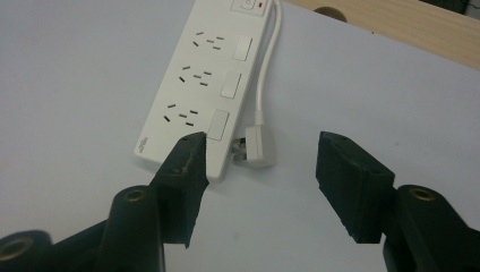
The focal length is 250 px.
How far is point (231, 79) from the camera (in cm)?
24.7
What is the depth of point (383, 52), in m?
0.28
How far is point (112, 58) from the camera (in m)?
0.29
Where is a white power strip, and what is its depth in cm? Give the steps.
Position in the image: (197, 105)
Opposite edges: (167, 69), (247, 92)
Size in pixels = √((247 - 167)² + (92 - 69)²) = 83 px
True size ≈ 8.6 cm
Distance = focal length · true size / size in pixels = 250 · 8.6 / 83 = 25.9 cm
